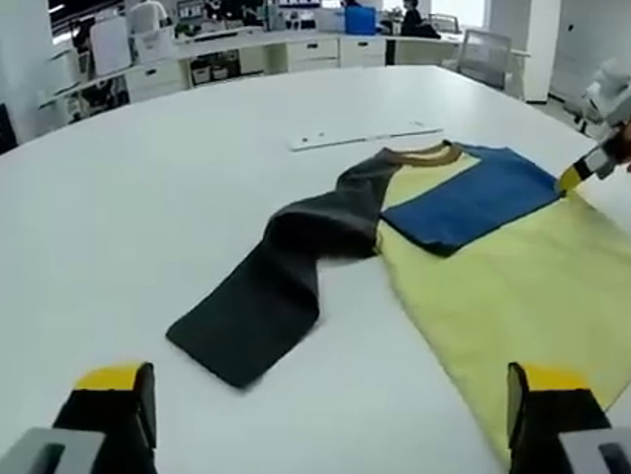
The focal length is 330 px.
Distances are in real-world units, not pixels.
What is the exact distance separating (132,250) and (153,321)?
12.2 centimetres

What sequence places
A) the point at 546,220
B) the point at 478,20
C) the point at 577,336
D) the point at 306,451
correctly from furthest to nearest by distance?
the point at 478,20 → the point at 546,220 → the point at 577,336 → the point at 306,451

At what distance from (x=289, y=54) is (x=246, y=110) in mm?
1712

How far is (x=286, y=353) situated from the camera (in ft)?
0.77

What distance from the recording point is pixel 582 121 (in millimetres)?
2150

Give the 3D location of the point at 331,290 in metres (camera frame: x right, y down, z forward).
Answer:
(0.014, 0.047, 0.284)

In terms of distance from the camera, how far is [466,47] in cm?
232.5

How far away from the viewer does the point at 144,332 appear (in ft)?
0.83

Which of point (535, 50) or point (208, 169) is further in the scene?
point (535, 50)

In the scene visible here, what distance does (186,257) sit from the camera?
0.33 meters

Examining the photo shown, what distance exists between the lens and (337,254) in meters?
0.32

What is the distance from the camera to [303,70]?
216.4cm

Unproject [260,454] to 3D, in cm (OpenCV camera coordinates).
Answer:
(-3.6, 13.9, 17.4)

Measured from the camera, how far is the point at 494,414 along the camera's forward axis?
6.87 inches

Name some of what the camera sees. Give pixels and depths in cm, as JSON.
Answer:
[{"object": "dark sleeve", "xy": [274, 284], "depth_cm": 27.5}]

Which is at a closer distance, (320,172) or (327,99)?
(320,172)

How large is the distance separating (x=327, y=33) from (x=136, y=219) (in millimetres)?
2536

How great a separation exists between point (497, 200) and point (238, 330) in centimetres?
33.6
